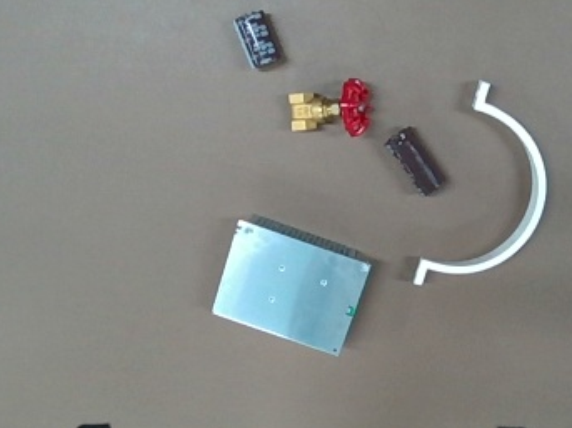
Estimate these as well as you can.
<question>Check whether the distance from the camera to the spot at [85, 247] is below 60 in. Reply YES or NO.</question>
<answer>YES</answer>
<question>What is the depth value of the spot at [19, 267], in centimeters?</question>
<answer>Roughly 69.7 cm</answer>
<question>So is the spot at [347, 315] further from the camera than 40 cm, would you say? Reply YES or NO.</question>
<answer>YES</answer>
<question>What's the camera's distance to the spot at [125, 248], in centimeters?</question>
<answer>Roughly 67.4 cm</answer>
